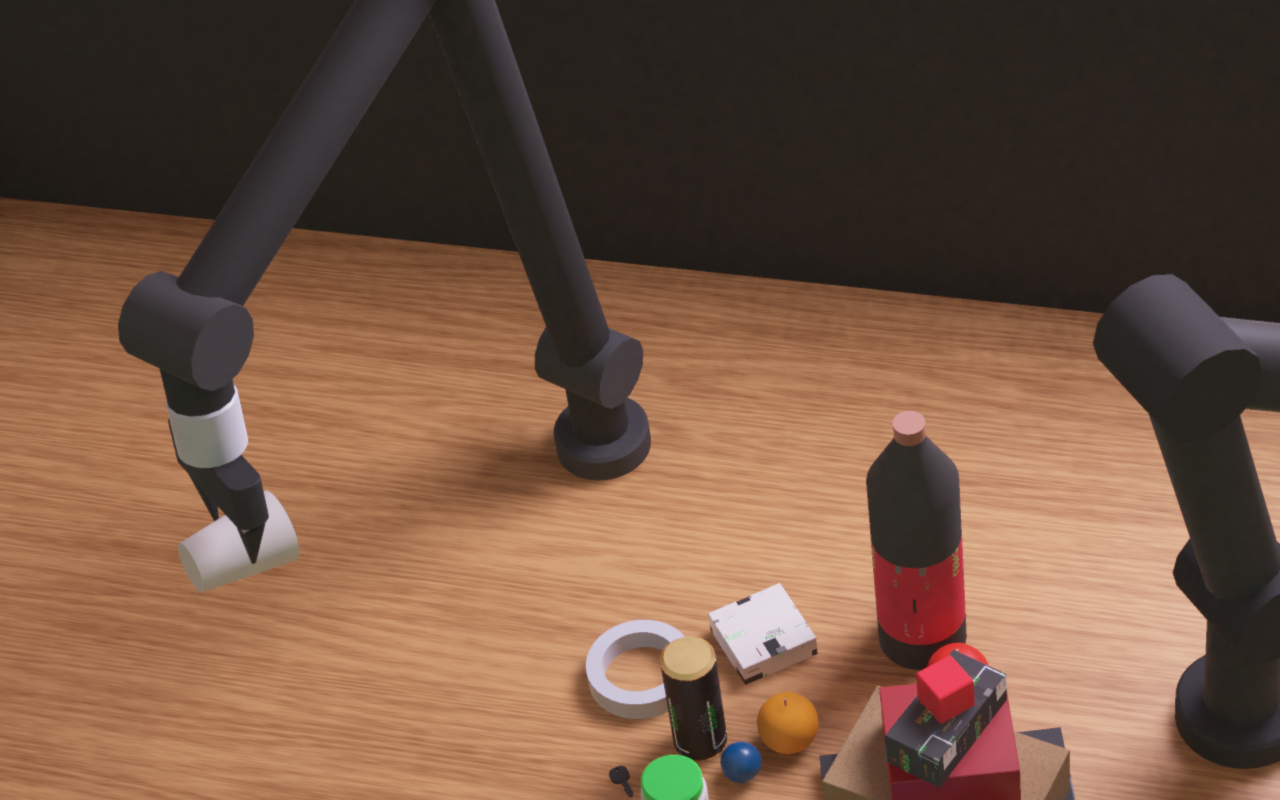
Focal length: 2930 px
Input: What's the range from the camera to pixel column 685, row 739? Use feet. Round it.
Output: 9
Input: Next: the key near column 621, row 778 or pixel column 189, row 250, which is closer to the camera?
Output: key near column 621, row 778
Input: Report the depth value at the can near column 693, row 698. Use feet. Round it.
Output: 9
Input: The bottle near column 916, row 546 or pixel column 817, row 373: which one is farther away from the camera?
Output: pixel column 817, row 373
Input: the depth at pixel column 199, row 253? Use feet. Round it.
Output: 8
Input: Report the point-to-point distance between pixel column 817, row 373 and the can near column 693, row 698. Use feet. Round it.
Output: 2
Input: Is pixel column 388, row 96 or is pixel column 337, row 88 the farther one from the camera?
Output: pixel column 388, row 96
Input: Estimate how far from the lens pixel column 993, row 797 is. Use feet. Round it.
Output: 9
